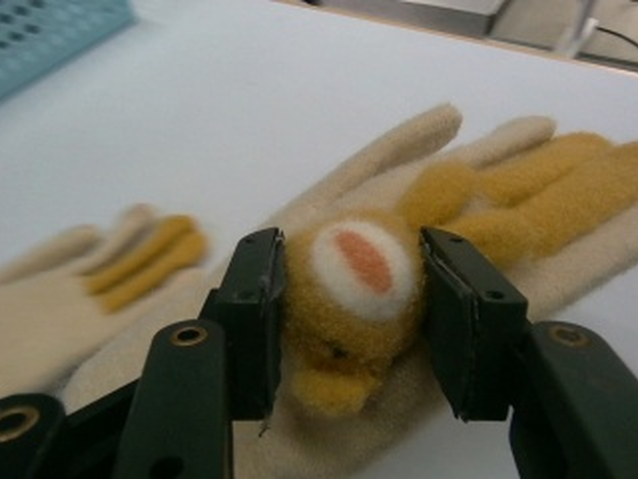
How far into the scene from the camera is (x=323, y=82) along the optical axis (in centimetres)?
33.8

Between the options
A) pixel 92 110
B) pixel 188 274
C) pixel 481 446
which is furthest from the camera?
pixel 92 110

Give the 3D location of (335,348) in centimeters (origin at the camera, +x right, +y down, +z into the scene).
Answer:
(0.4, 2.3, 9.1)

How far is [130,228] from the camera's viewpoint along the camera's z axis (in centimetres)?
25.5

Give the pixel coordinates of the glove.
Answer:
[529,210]

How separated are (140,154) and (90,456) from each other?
27.6 centimetres

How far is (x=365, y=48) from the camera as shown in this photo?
1.199 ft

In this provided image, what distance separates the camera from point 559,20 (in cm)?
152.0

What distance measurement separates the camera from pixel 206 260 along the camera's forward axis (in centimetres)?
24.0

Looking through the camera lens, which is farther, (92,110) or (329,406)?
(92,110)

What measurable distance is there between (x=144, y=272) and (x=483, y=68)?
0.286 m

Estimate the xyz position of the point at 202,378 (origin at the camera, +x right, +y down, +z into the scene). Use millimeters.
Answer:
(-17, 20, 61)

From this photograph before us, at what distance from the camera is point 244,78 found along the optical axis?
0.352m

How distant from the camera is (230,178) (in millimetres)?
280

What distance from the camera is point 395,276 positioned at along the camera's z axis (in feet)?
0.300

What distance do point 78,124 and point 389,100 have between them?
0.240 meters

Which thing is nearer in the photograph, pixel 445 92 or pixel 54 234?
pixel 54 234

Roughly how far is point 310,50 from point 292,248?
31.7 cm
